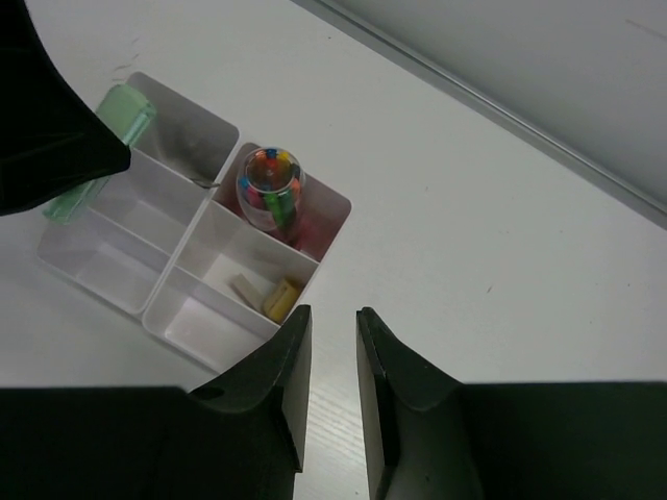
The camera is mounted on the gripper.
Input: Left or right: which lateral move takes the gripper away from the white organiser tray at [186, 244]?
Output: right
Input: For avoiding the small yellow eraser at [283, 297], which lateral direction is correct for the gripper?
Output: right
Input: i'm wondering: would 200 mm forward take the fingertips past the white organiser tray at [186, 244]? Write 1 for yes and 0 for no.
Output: 1
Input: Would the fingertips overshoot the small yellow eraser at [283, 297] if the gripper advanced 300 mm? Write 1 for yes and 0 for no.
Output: 1
